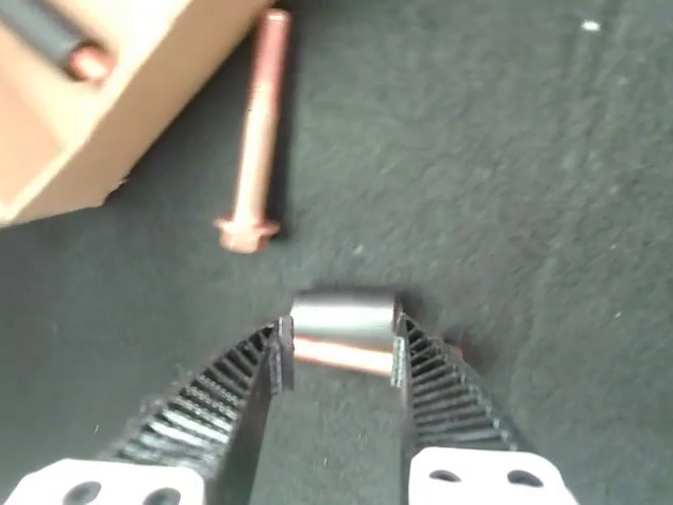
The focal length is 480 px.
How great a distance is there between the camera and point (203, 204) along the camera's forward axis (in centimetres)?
16.9

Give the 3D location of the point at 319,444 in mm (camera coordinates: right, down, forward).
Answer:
(-4, 74, 181)

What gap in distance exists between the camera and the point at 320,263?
0.161 m

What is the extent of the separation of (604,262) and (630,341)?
1.00 inches

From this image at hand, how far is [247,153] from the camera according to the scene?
0.152 m

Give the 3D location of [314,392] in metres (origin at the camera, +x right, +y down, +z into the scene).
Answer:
(-0.005, 0.054, 0.177)

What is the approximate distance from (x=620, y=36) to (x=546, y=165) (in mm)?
35

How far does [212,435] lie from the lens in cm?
8.6

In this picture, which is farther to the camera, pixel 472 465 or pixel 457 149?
pixel 457 149

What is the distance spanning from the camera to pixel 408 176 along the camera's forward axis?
0.472 ft

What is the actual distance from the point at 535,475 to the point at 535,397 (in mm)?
82

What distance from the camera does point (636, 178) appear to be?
0.126m

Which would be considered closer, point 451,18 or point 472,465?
point 472,465

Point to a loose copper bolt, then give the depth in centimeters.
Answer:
(252, 137), 15.1 centimeters

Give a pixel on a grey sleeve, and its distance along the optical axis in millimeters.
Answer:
[346,316], 157 millimeters

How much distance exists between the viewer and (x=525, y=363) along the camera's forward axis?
14.7 cm

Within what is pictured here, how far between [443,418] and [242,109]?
0.368 ft

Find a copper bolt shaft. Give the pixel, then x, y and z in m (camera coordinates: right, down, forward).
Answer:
(340, 359), at (0.004, 0.038, 0.162)

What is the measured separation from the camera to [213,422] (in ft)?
0.289

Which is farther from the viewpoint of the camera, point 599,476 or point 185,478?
point 599,476
